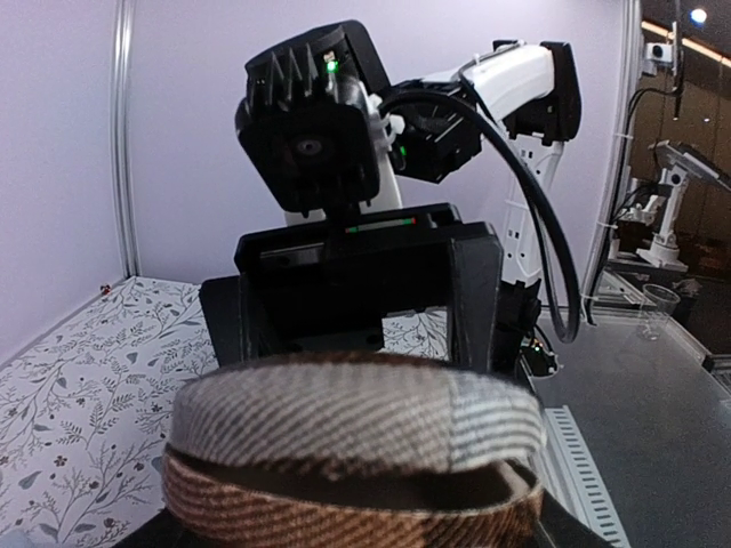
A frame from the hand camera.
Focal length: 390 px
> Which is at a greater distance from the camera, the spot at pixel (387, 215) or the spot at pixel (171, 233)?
spot at pixel (171, 233)
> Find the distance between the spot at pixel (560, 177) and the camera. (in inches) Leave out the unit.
26.3
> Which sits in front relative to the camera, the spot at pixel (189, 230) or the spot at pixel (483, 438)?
spot at pixel (483, 438)
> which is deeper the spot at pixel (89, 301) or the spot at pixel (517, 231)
spot at pixel (89, 301)
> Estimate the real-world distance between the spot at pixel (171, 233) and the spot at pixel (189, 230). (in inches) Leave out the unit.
1.9
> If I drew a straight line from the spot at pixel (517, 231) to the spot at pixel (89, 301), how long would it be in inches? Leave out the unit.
31.5
